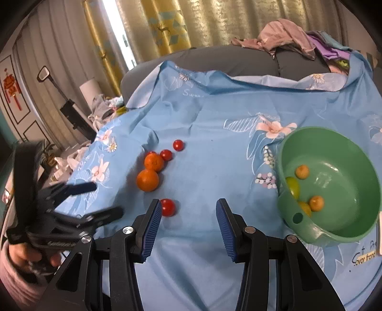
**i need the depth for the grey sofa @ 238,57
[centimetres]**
46.2 cm

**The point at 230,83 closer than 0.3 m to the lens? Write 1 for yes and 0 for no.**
0

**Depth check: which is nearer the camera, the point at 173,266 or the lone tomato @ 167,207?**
the point at 173,266

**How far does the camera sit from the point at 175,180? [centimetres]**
29.1 cm

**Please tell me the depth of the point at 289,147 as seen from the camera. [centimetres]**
20.0 cm

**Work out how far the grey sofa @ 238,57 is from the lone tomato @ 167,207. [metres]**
0.604 m

